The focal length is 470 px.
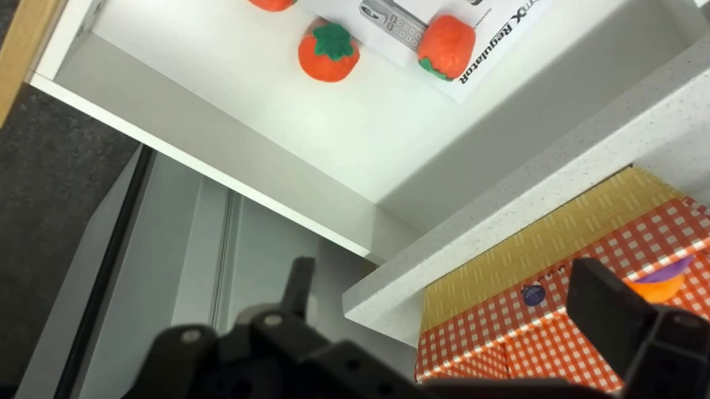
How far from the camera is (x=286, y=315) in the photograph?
0.384 ft

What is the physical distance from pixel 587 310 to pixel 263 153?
42.5cm

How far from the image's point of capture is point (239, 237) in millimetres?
609

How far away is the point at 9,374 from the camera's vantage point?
2060 millimetres

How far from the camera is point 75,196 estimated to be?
1431 millimetres

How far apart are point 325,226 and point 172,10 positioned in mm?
264

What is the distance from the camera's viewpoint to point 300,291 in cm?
13.0

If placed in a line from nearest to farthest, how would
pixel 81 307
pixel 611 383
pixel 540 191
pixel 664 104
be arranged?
pixel 664 104, pixel 540 191, pixel 611 383, pixel 81 307

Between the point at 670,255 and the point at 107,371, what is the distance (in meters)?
0.580

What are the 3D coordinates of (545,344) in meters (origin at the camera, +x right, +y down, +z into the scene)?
(0.221, 0.169, 0.545)

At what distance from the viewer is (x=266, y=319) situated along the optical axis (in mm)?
113

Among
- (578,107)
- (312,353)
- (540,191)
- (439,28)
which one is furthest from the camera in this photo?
(578,107)

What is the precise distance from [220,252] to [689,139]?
48.7cm

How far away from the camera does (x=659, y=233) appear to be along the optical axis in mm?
333

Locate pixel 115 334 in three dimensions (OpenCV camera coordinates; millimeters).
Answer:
(-307, 174, 596)

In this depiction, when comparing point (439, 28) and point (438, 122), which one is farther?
point (438, 122)

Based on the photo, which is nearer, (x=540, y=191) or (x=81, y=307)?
(x=540, y=191)

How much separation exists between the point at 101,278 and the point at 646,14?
2.731 feet

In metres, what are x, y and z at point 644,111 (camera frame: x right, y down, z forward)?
(0.216, -0.065, 0.356)

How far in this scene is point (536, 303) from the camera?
0.378 meters

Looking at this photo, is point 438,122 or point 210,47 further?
point 438,122

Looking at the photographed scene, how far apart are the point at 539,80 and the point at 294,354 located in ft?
1.614

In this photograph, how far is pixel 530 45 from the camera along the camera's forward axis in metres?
0.485
